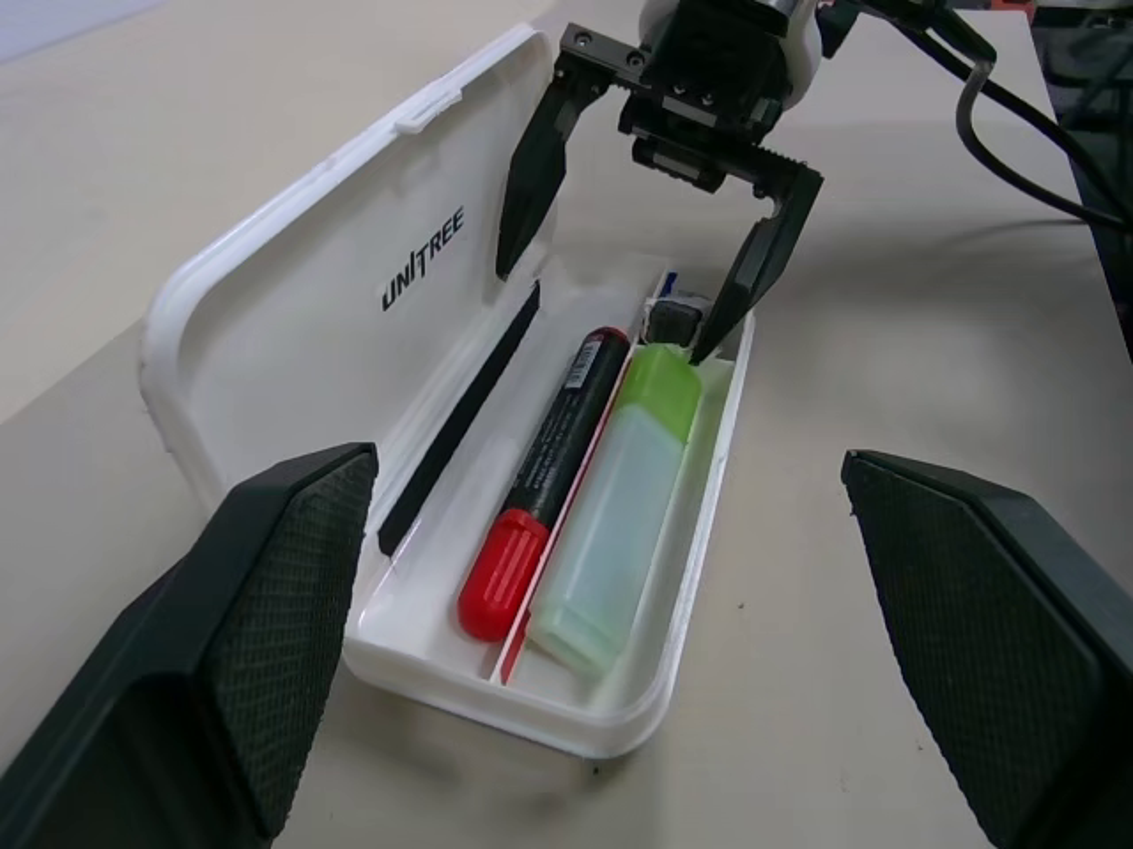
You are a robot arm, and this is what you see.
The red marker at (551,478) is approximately 1.5 cm in width.
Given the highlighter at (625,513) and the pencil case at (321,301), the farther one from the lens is the highlighter.
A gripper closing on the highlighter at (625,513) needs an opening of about 2.5 cm.
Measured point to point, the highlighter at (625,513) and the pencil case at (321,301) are 9.6 cm apart.
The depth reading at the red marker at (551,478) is 20.1 cm.
